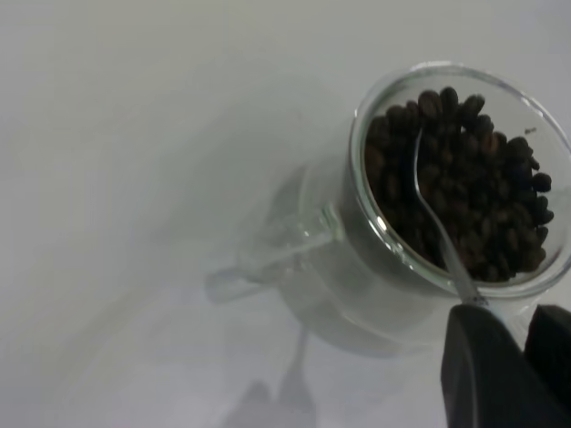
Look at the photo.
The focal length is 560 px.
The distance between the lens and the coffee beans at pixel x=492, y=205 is 19.6 cm.
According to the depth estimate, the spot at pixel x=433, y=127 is 20.1 cm from the camera.
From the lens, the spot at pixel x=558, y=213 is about 20.4 cm away.
